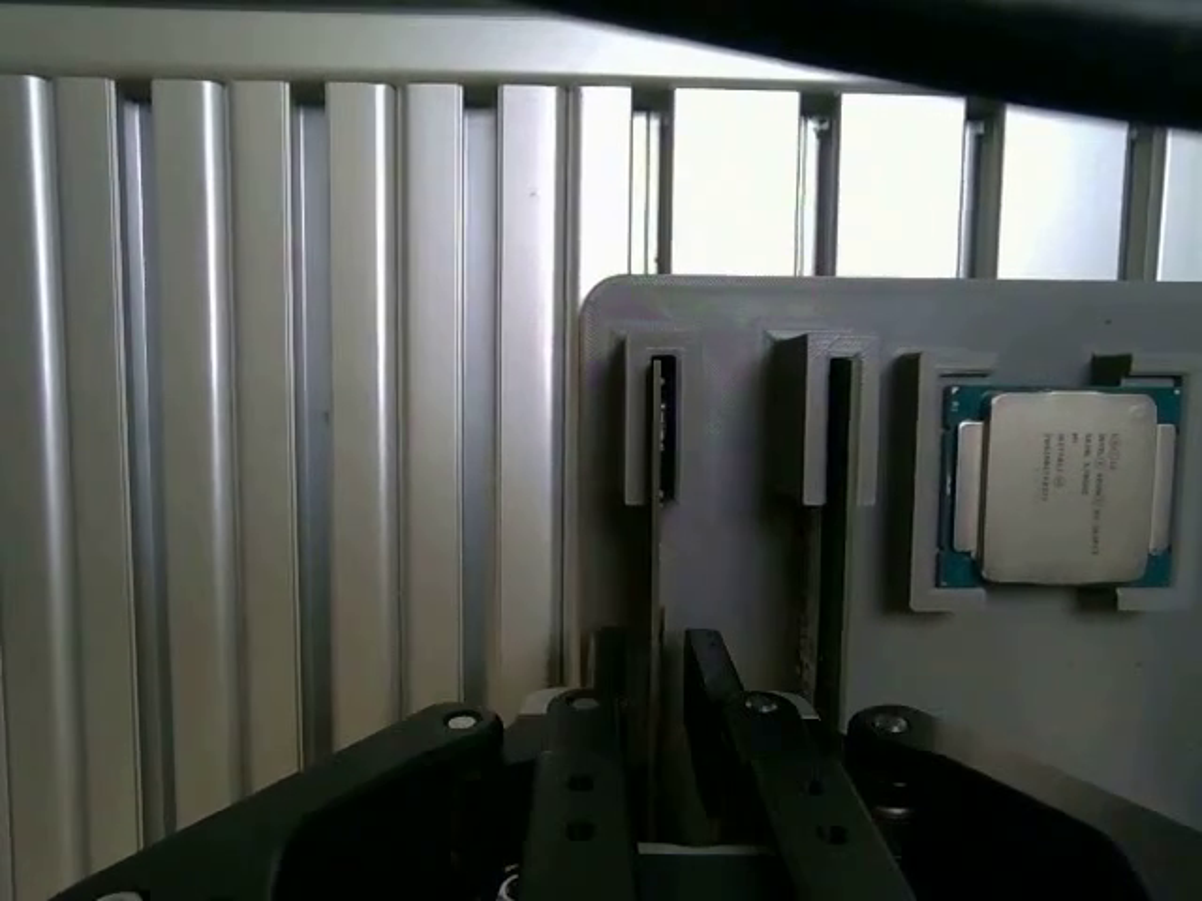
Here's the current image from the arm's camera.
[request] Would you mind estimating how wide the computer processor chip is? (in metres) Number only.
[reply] 0.037
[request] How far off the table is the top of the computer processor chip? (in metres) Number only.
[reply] 0.022
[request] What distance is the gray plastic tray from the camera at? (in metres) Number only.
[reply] 0.173
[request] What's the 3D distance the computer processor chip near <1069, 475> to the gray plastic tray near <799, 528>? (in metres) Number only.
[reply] 0.058
